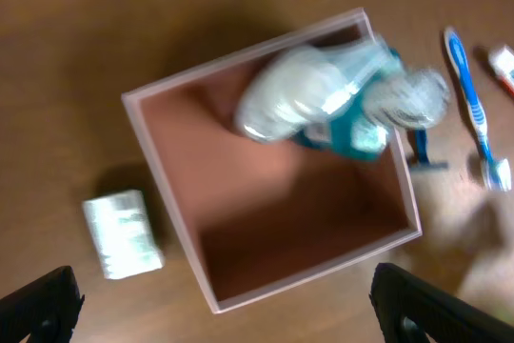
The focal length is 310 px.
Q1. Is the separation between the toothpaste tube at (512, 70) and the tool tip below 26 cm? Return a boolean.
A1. false

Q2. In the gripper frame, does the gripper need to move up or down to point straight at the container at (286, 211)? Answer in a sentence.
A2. In gripper coordinates, the vertical direction toward the container at (286, 211) is down.

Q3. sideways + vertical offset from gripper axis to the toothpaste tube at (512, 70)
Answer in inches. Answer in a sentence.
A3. To line the gripper up with the toothpaste tube at (512, 70) in its own frame, it should move 12 in right and 1 in up.

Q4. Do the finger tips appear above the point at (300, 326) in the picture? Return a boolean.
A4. True.

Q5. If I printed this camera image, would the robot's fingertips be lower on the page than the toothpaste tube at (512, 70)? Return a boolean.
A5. True.

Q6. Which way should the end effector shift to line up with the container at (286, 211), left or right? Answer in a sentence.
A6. In the photo, the container at (286, 211) is found to the right of the gripper.

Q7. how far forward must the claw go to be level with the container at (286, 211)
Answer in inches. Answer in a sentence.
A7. The along-axis distance from the fingertips to the container at (286, 211) works out to 9 in.

